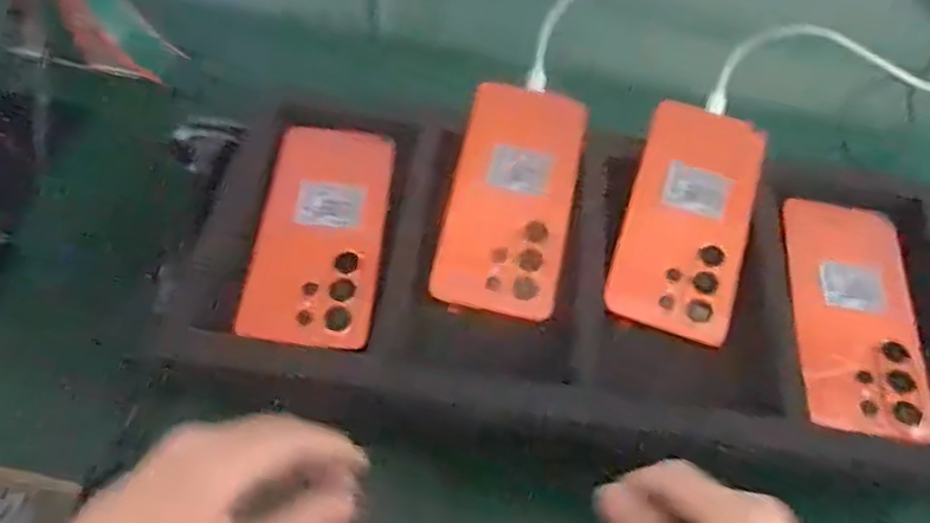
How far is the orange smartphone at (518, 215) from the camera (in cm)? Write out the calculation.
Edges: (532, 90), (487, 310)
True size parallel to the image plane ≈ 14.9 cm
Size in the image = √((532 - 487)² + (310 - 90)²) = 225 px
Focal length ≈ 710 px
Distance = focal length × true size / size in the image = 710 × 14.9 / 225 = 47.0 cm
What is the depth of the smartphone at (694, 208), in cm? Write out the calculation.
Edges: (720, 114), (662, 331)
True size parallel to the image plane ≈ 14.9 cm
Size in the image = √((720 - 662)² + (331 - 114)²) = 225 px
Distance = focal length × true size / size in the image = 710 × 14.9 / 225 = 47.0 cm
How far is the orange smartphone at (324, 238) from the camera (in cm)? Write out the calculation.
Edges: (334, 129), (299, 345)
True size parallel to the image plane ≈ 14.2 cm
Size in the image = √((334 - 299)² + (345 - 129)²) = 219 px
Distance = focal length × true size / size in the image = 710 × 14.2 / 219 = 46.0 cm
